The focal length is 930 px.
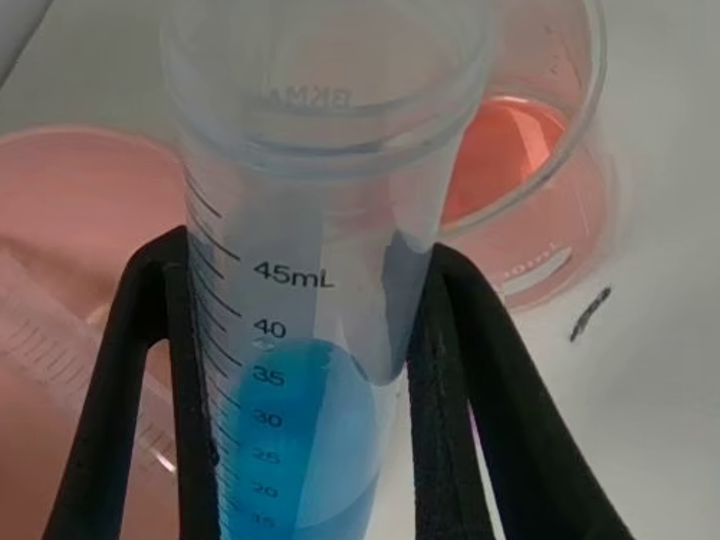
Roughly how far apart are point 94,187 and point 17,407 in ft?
0.288

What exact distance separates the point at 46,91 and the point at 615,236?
226 millimetres

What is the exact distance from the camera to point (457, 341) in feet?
0.377

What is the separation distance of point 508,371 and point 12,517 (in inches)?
9.61

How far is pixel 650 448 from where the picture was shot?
11.12 inches

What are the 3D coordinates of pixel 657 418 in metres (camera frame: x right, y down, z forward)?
(0.085, 0.043, 0.284)

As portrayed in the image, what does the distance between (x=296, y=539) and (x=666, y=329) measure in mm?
181

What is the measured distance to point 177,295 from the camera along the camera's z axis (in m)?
0.118

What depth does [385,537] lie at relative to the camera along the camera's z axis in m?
0.298

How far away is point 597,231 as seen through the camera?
30.0 cm

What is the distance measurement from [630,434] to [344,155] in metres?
0.216

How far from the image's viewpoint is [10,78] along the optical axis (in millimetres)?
375

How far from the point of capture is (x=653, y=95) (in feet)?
0.999

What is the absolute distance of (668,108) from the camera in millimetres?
302

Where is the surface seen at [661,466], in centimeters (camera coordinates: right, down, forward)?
(8.5, 5.7, 28.0)

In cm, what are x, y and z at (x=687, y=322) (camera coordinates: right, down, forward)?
(9.4, 1.6, 28.8)

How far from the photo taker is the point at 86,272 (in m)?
0.322

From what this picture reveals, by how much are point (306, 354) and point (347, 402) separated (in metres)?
0.012
